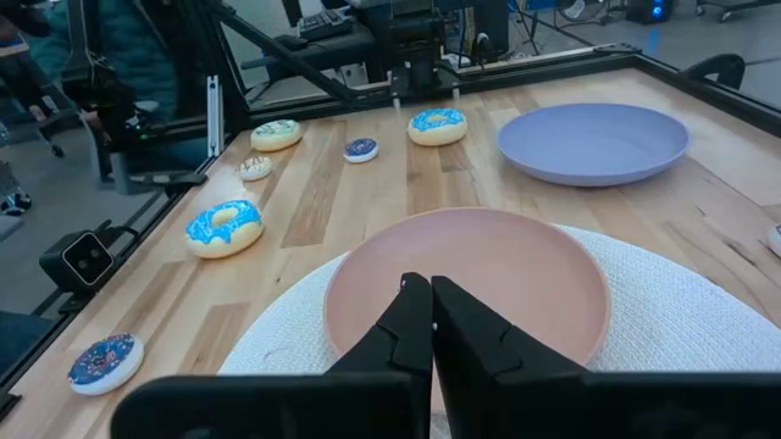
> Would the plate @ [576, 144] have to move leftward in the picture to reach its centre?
yes
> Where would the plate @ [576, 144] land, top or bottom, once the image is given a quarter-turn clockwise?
bottom
